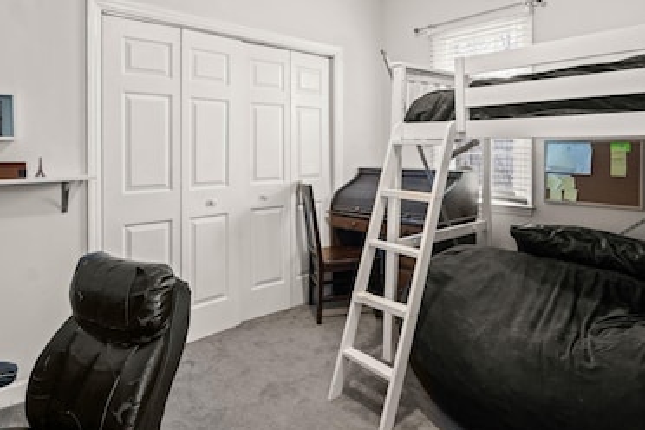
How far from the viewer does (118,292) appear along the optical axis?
1.39 metres

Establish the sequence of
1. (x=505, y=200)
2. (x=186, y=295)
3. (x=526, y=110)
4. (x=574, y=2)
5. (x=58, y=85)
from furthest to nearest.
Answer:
(x=505, y=200)
(x=574, y=2)
(x=58, y=85)
(x=526, y=110)
(x=186, y=295)

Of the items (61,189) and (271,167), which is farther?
(271,167)

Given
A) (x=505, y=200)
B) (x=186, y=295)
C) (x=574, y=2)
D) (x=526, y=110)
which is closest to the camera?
(x=186, y=295)

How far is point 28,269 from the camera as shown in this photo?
2505mm

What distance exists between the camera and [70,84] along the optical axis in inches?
99.0

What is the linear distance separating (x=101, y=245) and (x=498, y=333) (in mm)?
2181

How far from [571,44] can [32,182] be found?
263cm

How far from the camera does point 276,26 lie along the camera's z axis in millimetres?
3400

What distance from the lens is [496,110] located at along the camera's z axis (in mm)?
2146

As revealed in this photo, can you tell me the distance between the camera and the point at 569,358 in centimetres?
185

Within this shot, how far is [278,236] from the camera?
3.71m

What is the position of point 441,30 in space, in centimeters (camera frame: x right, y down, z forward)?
(101, -157, 370)

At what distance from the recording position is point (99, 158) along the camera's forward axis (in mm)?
2668

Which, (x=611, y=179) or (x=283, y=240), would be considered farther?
(x=283, y=240)

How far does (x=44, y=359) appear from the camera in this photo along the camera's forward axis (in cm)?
155

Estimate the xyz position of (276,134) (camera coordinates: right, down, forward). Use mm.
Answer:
(-360, -653, 3592)

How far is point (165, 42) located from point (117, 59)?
34 cm

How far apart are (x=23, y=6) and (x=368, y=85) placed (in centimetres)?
271

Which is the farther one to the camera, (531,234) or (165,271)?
(531,234)

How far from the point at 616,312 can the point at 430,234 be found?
3.06ft

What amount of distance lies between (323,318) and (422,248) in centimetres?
155

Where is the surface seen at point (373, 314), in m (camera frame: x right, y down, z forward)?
(0.39, 0.72, 3.57)
